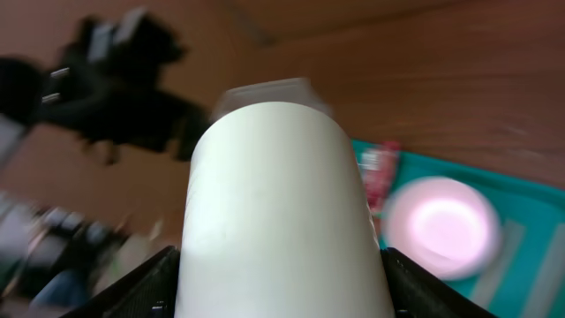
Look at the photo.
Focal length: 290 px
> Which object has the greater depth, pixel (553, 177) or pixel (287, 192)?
pixel (553, 177)
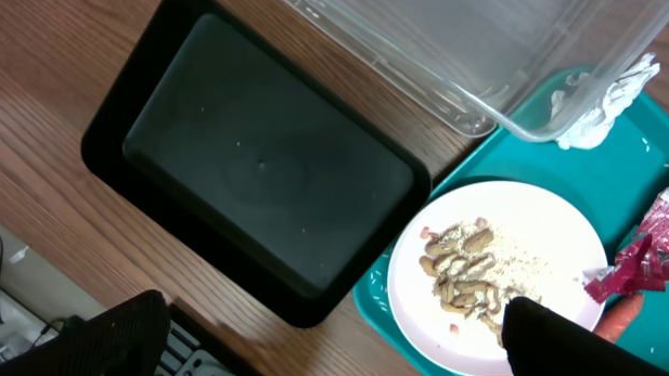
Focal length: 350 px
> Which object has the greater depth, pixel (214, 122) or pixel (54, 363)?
pixel (214, 122)
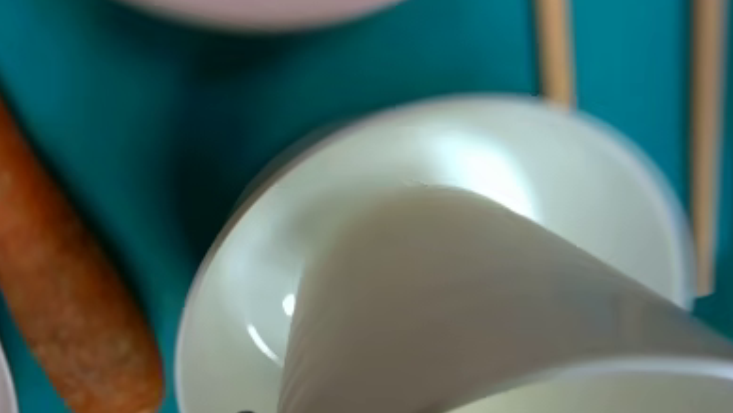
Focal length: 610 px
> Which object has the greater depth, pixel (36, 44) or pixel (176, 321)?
pixel (176, 321)
